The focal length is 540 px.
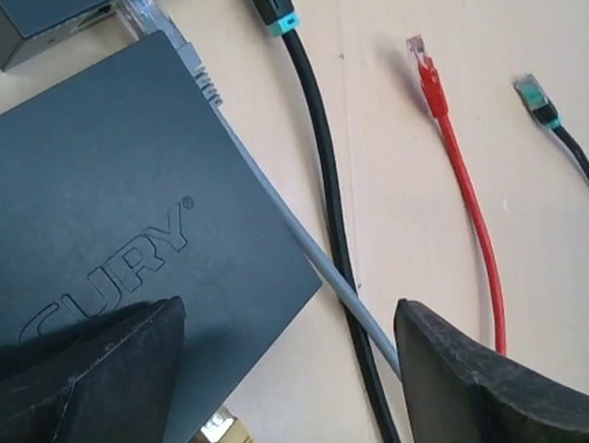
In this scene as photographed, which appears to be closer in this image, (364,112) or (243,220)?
(243,220)

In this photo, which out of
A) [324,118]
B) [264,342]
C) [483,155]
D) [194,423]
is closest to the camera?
[194,423]

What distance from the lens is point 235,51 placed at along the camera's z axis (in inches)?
8.35

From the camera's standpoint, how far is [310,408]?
0.707 ft

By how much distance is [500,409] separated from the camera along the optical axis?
0.234 ft

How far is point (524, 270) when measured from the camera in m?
0.342

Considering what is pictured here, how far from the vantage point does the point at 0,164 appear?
0.426ft

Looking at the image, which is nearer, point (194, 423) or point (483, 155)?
point (194, 423)

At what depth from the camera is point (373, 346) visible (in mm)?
244

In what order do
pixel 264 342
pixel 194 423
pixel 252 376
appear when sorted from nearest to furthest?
pixel 194 423, pixel 264 342, pixel 252 376

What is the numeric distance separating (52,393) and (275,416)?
0.134 m

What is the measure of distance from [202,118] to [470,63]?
215 millimetres

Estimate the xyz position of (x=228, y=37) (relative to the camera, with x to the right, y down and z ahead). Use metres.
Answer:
(-0.025, -0.071, 0.211)

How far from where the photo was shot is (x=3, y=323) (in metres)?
0.126

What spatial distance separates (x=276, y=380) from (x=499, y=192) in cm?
20.2

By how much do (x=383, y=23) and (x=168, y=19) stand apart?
135 millimetres

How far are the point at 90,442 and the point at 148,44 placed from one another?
4.50 inches

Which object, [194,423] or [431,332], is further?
[194,423]

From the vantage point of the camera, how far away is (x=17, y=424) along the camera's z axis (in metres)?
0.067

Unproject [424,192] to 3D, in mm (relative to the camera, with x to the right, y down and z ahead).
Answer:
(68, -15, 281)

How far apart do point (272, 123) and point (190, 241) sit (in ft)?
0.255

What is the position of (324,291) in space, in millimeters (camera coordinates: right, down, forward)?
(13, 30, 229)

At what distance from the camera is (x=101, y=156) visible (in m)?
0.147
